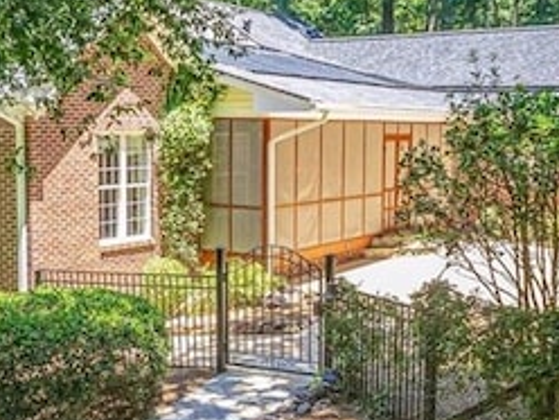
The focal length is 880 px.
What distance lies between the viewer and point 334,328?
9.30 meters

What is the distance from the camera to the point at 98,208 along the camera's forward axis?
13.3 metres

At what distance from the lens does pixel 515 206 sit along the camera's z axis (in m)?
7.37

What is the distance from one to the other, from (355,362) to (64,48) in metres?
4.92

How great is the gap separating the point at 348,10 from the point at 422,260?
79.4 feet

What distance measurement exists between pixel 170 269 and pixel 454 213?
7373 mm

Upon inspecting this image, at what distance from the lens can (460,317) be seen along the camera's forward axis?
7813 mm

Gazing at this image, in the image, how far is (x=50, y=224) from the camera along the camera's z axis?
12.4 m

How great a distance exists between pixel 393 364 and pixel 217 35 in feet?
12.3

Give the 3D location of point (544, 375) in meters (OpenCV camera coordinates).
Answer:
(1.99, 1.27, 7.04)

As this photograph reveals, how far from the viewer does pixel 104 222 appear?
45.7 ft

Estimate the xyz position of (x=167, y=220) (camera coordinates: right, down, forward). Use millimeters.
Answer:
(-1951, 176, 15296)

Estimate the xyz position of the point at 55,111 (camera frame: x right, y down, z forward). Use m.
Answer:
(-1.57, -0.69, 6.08)

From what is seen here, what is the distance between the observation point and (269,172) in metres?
16.1

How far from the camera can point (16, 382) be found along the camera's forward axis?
8.22 m

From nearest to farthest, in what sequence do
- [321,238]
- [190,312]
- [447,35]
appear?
[190,312], [321,238], [447,35]

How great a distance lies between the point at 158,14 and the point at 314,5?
36.1 metres

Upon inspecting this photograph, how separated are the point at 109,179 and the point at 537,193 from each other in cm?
810

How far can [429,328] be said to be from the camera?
8062 millimetres

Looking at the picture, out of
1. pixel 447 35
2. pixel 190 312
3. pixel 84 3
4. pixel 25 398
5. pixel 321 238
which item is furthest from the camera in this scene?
pixel 447 35

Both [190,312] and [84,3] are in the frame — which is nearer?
[84,3]

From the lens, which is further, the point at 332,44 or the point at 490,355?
the point at 332,44

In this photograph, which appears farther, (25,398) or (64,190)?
(64,190)
